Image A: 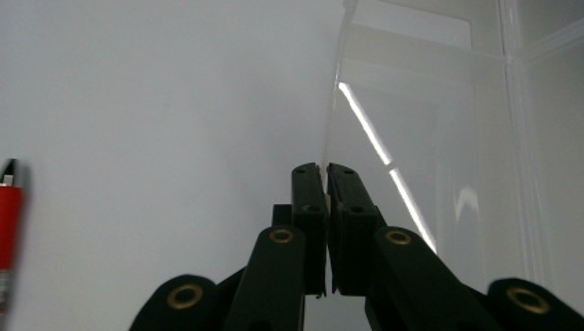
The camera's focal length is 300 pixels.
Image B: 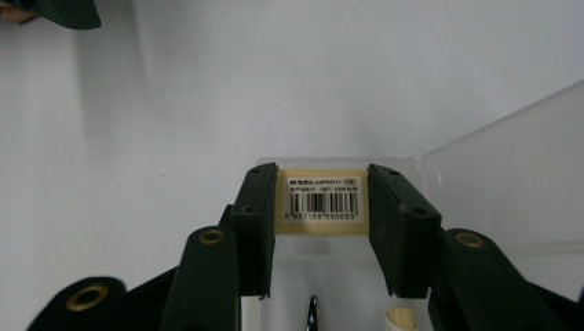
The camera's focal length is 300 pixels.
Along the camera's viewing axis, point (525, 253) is 13.4 centimetres out.
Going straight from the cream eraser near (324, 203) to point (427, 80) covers 12.5 centimetres.
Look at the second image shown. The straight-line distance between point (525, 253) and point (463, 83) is 9.3 centimetres.
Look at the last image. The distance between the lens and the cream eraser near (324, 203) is 8.5 centimetres.
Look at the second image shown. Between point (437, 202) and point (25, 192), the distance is 21.3 centimetres.
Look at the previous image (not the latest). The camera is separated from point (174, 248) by 15.5 centimetres.
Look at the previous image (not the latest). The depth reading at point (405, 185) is 19.6 centimetres.
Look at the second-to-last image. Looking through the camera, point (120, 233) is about 15.4 centimetres away.
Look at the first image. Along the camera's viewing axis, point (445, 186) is 20.1 centimetres out.
